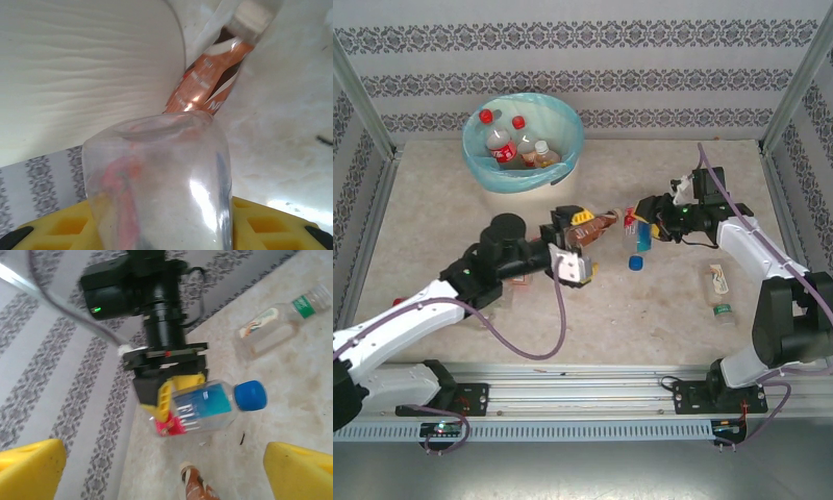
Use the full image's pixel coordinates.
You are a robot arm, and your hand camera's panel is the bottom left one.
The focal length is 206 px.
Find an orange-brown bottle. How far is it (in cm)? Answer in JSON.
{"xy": [193, 487], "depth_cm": 34.8}
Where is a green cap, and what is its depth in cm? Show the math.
Position in the image: (303, 306)
Endpoints: (298, 298), (309, 316)
Size in pixels = √((309 - 298)² + (316 - 298)²) = 21 px
Real size ≈ 3.7 cm
Depth = focal length · real size / size in pixels = 206 · 3.7 / 21 = 36.3 cm
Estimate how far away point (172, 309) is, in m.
0.256
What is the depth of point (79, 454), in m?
0.589
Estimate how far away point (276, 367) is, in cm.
38.2
